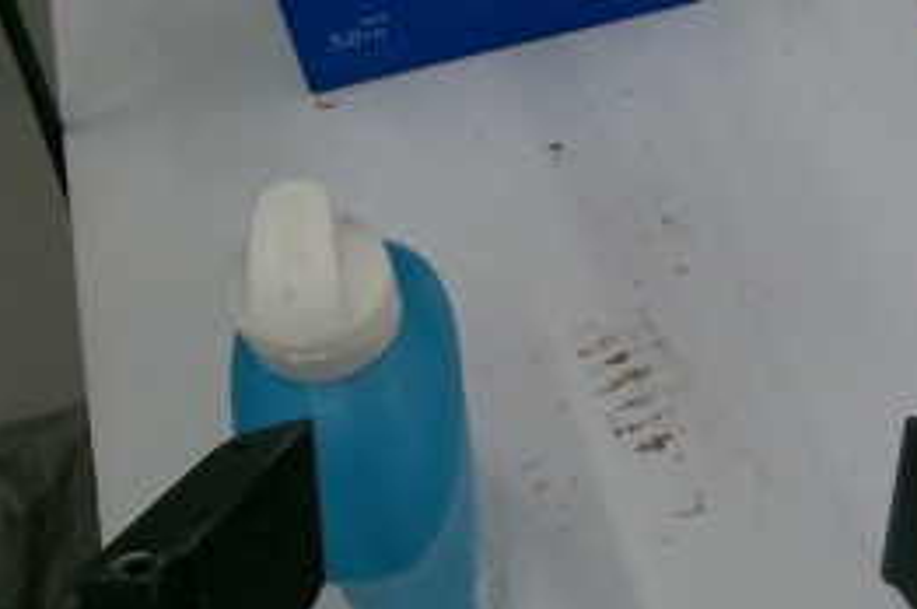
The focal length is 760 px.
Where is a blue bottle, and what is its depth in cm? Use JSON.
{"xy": [348, 362], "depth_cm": 14.9}
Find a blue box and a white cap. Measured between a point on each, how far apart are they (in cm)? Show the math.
Blue box: pixel (362, 40), depth: about 41.0 cm
White cap: pixel (309, 285), depth: about 13.9 cm
Gap in the image plane: about 18.8 cm
Depth gap = 41.0 - 13.9 = 27.1 cm
Total distance = sqrt(gap in the image plane^2 + depth gap^2) = sqrt(18.8^2 + 27.1^2) = 33.0 cm
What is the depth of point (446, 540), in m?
0.180
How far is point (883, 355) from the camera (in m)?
0.348
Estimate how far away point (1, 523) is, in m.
0.463
